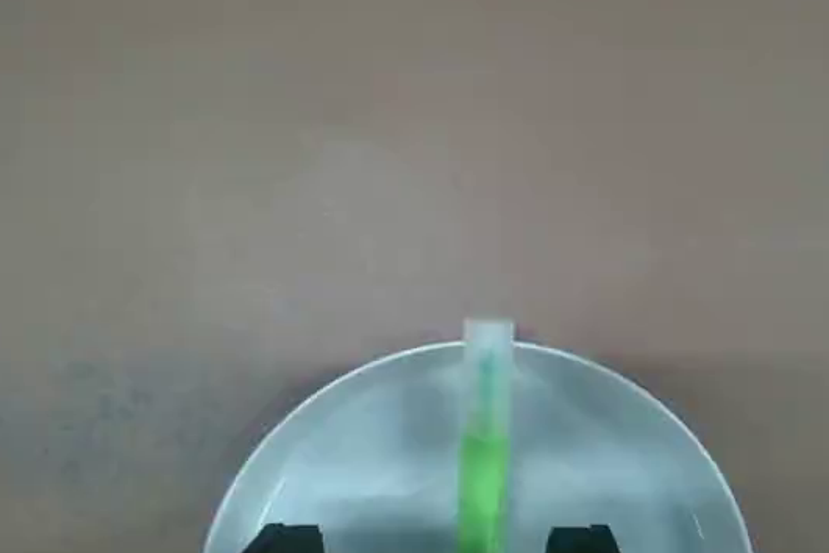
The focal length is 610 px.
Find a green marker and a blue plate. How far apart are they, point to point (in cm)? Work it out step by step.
Green marker: at (476, 552), depth ≈ 20.0 cm
Blue plate: at (333, 458), depth ≈ 20.6 cm
Offset in the image plane ≈ 5.7 cm
Depth offset = 20.6 − 20.0 = 0.6 cm
Total distance = √(offset in the image plane² + depth offset²) = √(5.7² + 0.6²) = 5.7 cm
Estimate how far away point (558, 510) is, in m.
0.212
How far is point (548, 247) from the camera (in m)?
0.213
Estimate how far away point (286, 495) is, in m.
0.204
